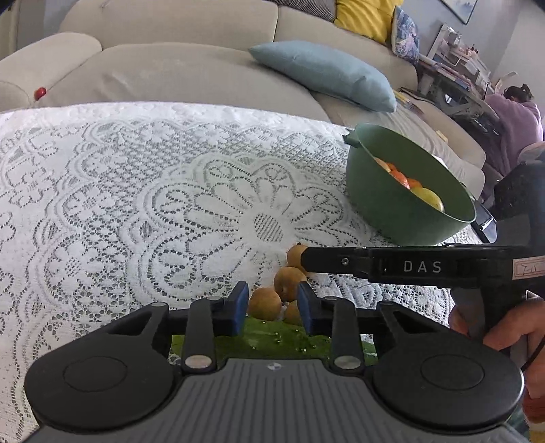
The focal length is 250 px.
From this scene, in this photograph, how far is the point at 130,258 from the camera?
18.0 centimetres

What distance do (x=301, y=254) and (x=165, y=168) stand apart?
0.18m

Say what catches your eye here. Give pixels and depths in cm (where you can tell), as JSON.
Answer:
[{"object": "white lace tablecloth", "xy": [136, 204]}, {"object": "beige sofa", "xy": [170, 61], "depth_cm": 51.0}, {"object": "small red ball", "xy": [40, 93]}, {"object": "blue cushion", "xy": [324, 75], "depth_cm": 61.1}]

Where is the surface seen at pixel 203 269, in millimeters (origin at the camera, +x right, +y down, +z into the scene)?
(-56, 33, 195)

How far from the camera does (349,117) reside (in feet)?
2.03

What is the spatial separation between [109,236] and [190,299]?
92 mm

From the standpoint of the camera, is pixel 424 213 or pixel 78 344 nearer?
pixel 78 344

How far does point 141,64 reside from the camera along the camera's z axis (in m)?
0.47

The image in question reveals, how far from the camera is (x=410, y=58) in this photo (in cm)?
112.9

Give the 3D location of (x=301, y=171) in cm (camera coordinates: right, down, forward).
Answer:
(3.7, -7.5, 33.2)

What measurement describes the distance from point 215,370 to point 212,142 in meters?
0.31

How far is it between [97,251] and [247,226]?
13.9 cm

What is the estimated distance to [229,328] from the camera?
0.10m

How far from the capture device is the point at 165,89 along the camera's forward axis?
41.5 centimetres

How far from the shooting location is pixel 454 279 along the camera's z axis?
0.10 m

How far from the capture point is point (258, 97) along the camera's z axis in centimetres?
48.9

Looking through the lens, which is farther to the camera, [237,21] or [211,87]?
[237,21]
